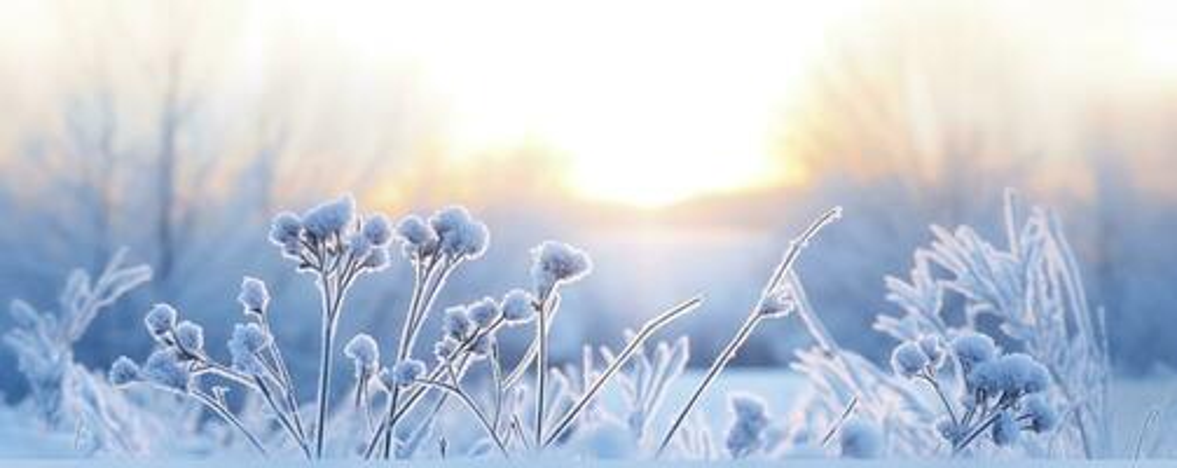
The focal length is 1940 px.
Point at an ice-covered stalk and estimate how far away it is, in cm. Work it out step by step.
Pixel: (754, 317)
Endpoints: (658, 455), (831, 209)
Apparent size = √((831 − 658)² + (455 − 209)²) = 301 px
Actual size ≈ 9.8 cm
Distance from the camera = focal length × actual size ÷ apparent size = 1940 × 9.8 ÷ 301 = 63.2 cm
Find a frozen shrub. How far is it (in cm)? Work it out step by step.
Pixel: (1023, 326)
Endpoints: (815, 387), (1100, 314)
Apparent size = √((1100 − 815)² + (387 − 314)²) = 294 px
Actual size ≈ 11.7 cm
Distance from the camera = focal length × actual size ÷ apparent size = 1940 × 11.7 ÷ 294 = 77.2 cm
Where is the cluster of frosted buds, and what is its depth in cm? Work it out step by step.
Pixel: (983, 387)
Endpoints: (897, 347), (1056, 424)
Apparent size = √((1056 − 897)² + (424 − 347)²) = 177 px
Actual size ≈ 5.7 cm
Distance from the camera = focal length × actual size ÷ apparent size = 1940 × 5.7 ÷ 177 = 62.5 cm
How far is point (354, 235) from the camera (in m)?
0.636
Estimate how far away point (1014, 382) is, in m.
0.614
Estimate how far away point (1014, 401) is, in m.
0.621
